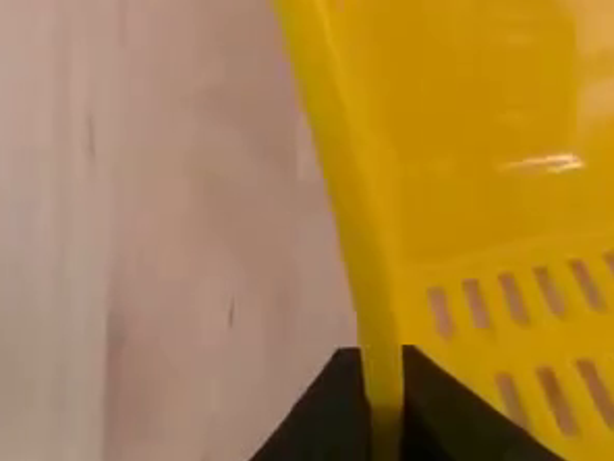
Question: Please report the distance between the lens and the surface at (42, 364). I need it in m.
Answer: That's 0.159 m.

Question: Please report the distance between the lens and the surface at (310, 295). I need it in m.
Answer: That's 0.148 m.

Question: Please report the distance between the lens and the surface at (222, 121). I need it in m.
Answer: That's 0.160 m.

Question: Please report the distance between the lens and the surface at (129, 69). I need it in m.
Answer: That's 0.168 m.

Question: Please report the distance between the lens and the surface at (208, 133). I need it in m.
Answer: That's 0.161 m.

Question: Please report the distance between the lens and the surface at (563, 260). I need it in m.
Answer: That's 0.140 m.

